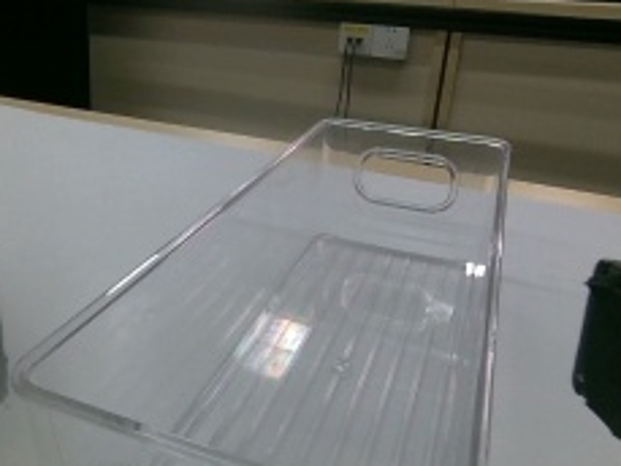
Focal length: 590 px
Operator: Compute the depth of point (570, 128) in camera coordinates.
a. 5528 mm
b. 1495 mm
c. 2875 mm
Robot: b.
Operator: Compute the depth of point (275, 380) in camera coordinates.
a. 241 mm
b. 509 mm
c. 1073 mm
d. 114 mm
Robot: a.
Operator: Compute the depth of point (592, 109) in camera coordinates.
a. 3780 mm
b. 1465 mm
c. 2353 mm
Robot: b.
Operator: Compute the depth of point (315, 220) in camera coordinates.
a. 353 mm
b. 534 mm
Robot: a.
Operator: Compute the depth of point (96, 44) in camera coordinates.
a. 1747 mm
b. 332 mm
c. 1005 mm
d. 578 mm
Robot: a.
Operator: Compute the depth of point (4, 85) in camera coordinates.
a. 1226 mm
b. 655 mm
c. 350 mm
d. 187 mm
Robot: a.
